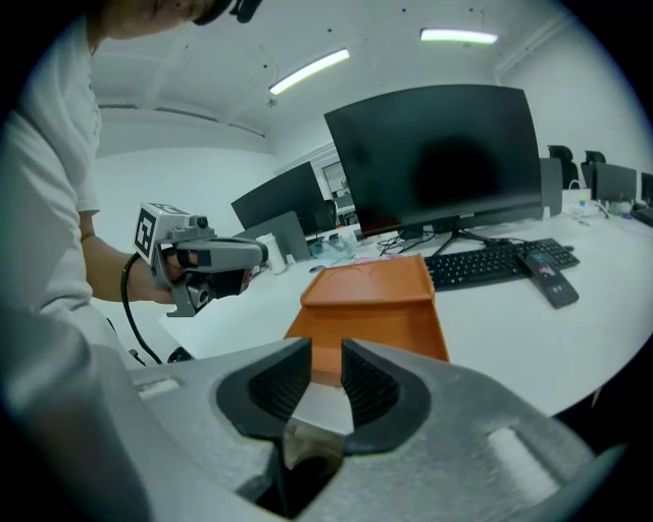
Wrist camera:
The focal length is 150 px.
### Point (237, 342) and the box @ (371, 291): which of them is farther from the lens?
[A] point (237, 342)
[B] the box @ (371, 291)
[A] point (237, 342)

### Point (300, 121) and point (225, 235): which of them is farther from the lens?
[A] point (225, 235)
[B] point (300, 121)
[B] point (300, 121)

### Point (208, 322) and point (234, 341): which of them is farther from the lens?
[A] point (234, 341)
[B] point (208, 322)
[B] point (208, 322)

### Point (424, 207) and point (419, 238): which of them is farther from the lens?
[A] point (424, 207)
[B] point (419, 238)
[B] point (419, 238)

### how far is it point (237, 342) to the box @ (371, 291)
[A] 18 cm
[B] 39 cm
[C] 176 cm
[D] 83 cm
[B] 39 cm

